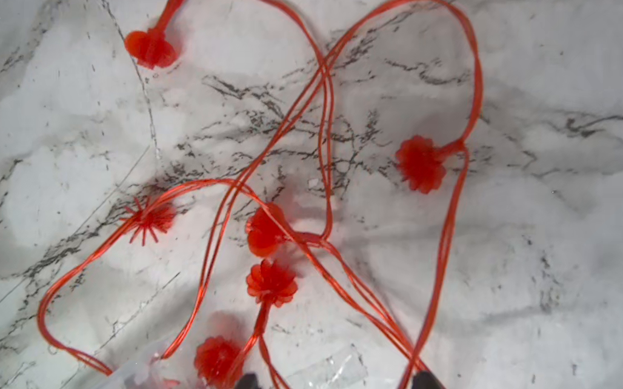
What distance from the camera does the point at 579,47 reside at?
13.8 centimetres

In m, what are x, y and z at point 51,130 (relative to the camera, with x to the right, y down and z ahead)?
(-0.126, -0.030, 0.206)

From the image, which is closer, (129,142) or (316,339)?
(316,339)

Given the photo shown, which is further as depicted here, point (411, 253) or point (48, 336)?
point (48, 336)

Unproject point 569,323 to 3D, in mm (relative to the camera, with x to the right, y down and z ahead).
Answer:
(91, 42, 139)

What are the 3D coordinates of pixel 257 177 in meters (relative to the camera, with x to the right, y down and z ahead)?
(-0.022, -0.007, 0.174)

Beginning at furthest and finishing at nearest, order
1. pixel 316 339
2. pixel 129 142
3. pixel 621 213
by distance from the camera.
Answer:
pixel 129 142
pixel 316 339
pixel 621 213

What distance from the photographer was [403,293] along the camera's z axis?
15.6cm

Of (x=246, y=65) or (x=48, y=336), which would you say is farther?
(x=48, y=336)

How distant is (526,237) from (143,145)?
16.5 cm

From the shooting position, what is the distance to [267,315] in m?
0.171

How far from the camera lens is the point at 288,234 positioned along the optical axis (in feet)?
0.539

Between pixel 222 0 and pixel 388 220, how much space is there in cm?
11.6

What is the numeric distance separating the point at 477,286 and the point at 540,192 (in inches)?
1.54

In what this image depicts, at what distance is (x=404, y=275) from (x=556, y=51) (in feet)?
0.312

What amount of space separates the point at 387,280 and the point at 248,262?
0.059 metres

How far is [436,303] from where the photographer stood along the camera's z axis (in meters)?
0.152

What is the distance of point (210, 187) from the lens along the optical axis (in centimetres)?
18.0

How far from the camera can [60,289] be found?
0.203 m

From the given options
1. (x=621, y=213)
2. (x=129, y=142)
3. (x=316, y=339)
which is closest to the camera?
(x=621, y=213)

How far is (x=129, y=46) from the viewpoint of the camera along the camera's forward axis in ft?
0.569

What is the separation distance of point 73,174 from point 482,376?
19.7 centimetres

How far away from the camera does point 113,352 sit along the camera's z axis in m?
0.194
